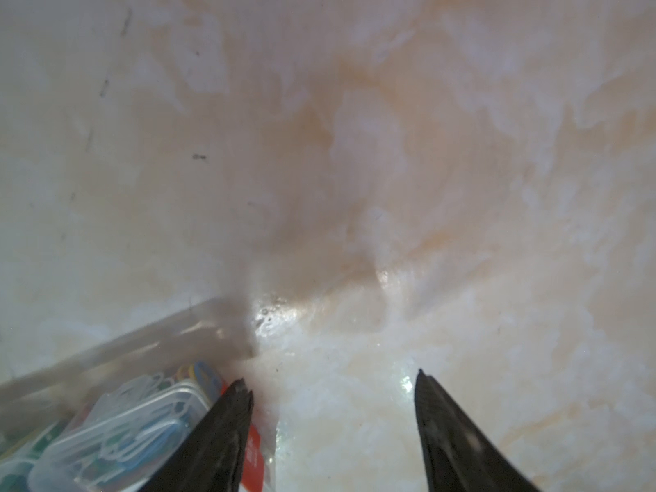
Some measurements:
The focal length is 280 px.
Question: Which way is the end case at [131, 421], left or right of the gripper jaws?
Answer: Left.

